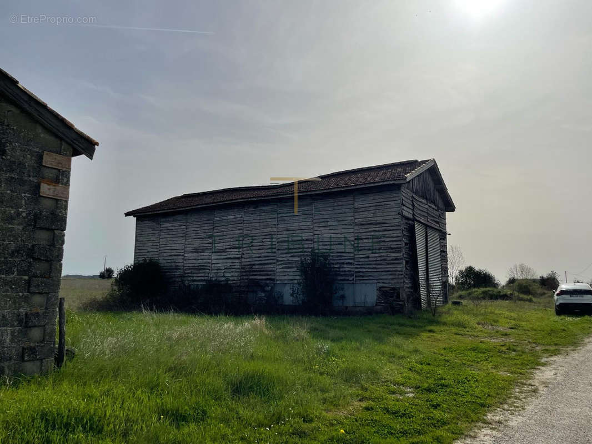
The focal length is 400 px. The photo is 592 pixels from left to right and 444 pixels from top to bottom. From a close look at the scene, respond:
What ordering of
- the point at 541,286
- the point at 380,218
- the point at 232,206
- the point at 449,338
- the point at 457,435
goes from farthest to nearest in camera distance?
the point at 541,286 > the point at 232,206 > the point at 380,218 > the point at 449,338 > the point at 457,435

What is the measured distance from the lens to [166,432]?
434 centimetres

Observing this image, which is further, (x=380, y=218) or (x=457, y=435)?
(x=380, y=218)

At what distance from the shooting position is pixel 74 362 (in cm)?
624

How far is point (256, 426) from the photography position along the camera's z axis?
16.0 ft

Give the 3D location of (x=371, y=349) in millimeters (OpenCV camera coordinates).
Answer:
(1727, 2917, 9180)

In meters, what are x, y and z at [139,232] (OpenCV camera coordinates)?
(-9.77, 0.67, 25.09)

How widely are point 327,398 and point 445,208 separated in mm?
20781

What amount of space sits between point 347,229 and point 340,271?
1885 mm

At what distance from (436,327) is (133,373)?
10.7 meters

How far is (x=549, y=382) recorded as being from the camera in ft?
23.7

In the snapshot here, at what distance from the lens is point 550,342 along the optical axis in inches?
452

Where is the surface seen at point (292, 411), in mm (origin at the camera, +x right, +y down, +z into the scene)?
(-40, 2497, 5305)

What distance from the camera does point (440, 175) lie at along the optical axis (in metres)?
21.5

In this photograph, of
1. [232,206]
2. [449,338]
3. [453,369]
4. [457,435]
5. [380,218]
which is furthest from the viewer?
[232,206]

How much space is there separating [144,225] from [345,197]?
13.4m

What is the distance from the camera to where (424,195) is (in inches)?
805

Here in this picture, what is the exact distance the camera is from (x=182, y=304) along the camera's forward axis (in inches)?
806

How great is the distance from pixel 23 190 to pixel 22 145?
0.74 m

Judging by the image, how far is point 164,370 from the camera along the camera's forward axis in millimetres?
6051

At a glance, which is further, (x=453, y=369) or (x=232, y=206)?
(x=232, y=206)

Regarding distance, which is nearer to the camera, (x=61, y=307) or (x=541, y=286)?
(x=61, y=307)

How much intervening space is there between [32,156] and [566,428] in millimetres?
8525
